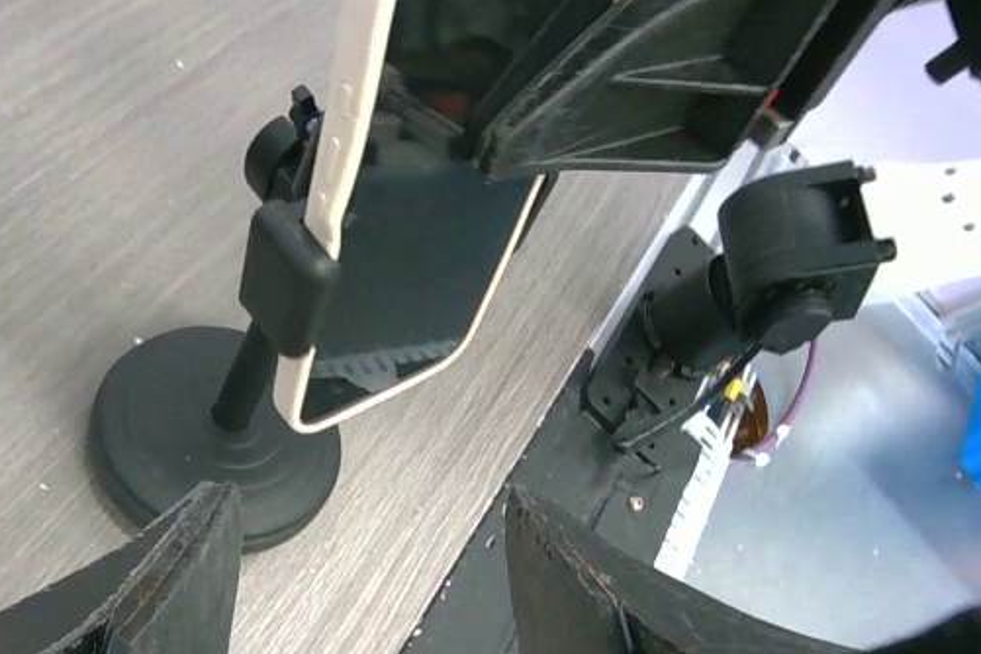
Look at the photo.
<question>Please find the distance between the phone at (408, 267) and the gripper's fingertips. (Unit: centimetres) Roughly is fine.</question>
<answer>about 8 cm</answer>
